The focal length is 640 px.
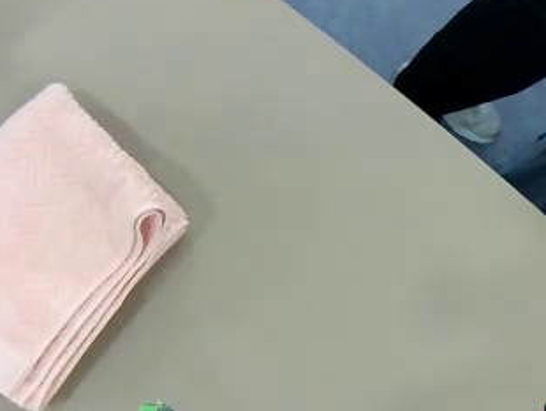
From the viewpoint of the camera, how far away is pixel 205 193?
0.634 meters

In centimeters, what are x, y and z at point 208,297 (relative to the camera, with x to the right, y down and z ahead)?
(-6.3, 8.8, 61.1)

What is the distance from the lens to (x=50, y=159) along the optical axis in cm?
56.2

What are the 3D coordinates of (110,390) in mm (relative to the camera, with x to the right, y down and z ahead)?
(-159, 174, 580)

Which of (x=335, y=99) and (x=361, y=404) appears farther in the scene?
(x=335, y=99)

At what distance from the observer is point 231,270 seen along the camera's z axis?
0.619m

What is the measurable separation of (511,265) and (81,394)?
46.5 cm

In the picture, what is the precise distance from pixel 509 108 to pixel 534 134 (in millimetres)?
104

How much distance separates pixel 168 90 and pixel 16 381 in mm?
325

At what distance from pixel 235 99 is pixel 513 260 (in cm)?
34.4

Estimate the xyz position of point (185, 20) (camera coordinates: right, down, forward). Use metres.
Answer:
(-0.097, -0.202, 0.676)

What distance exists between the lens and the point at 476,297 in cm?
64.1

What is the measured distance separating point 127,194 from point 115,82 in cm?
15.2

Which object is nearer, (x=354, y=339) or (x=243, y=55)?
(x=354, y=339)

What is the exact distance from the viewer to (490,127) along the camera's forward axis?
5.364ft

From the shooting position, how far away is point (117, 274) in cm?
54.6

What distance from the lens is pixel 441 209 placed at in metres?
0.658

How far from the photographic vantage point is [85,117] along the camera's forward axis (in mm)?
573

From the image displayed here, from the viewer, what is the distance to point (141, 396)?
22.92 inches

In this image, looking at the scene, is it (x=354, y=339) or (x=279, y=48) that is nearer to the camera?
(x=354, y=339)

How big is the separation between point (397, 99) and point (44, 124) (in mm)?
368
